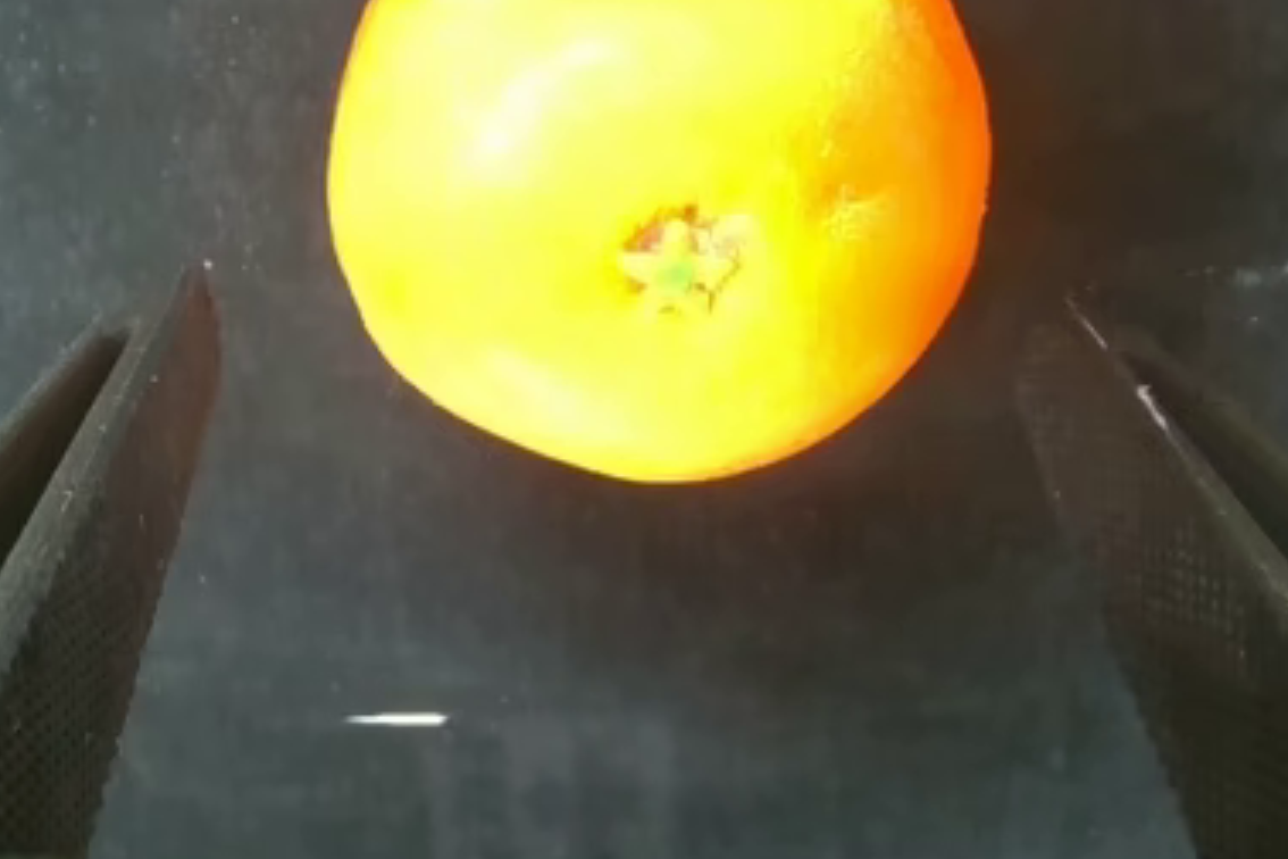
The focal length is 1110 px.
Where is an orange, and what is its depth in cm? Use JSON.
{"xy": [659, 141], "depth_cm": 10.5}
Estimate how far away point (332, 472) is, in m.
0.187
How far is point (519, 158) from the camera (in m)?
0.106
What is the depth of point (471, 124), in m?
0.106
